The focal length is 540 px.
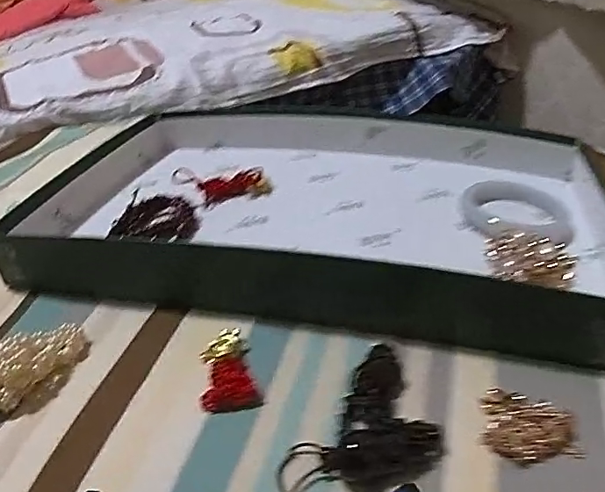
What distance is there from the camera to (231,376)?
0.630 ft

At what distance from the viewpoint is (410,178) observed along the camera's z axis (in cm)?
35.8

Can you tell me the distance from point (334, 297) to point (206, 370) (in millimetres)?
59

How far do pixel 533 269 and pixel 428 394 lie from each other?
0.300 ft

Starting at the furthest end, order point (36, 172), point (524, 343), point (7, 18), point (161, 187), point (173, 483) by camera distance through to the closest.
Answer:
point (7, 18), point (36, 172), point (161, 187), point (524, 343), point (173, 483)

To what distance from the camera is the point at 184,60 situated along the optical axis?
30.86 inches

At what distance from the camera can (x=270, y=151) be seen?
41.3cm

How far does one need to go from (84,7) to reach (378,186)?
2.085 metres

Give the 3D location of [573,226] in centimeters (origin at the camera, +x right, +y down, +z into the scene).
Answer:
(16.7, -2.0, 30.4)

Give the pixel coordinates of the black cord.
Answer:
[378, 443]

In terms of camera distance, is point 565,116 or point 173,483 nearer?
point 173,483

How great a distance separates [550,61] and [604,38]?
0.134m

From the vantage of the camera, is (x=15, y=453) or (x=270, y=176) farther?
(x=270, y=176)

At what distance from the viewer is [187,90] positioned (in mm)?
741

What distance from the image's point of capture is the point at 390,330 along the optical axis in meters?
0.218

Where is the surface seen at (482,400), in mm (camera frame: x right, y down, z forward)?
(67, 54, 185)

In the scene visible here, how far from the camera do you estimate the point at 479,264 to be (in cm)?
26.5

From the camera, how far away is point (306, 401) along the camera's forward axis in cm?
19.0
